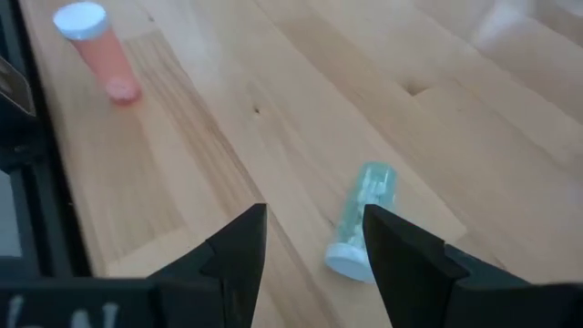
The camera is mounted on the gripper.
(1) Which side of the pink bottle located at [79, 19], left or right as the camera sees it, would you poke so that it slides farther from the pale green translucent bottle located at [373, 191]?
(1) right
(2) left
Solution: 1
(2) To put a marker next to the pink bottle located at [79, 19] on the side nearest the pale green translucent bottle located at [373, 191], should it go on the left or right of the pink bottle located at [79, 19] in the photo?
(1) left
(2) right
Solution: 2
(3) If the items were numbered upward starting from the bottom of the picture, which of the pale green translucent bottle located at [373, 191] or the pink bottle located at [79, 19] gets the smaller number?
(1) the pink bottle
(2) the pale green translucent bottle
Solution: 2
